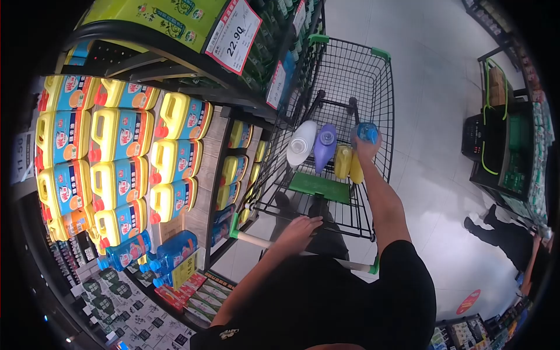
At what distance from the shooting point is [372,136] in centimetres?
59.5

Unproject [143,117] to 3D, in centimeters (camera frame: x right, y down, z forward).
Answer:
(-42.3, -20.3, 38.1)

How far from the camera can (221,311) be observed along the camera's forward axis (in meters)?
0.359

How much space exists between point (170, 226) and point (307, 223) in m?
0.569

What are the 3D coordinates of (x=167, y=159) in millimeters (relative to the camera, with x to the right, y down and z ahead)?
(-368, -80, 467)

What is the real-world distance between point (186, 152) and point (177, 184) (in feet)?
0.387

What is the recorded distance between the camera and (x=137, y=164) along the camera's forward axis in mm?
416

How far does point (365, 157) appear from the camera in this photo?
0.581 metres

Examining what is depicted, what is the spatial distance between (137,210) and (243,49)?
0.586 metres

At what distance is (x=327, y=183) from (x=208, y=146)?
505 millimetres

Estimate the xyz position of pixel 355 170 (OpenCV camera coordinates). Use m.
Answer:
(0.329, -0.072, 0.804)

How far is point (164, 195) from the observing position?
0.496 metres

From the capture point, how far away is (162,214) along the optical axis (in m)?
0.511

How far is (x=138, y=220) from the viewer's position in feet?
1.535

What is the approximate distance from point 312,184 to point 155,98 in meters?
0.677

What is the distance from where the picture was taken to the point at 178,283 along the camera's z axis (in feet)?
1.876

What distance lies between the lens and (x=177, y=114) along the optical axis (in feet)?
1.416
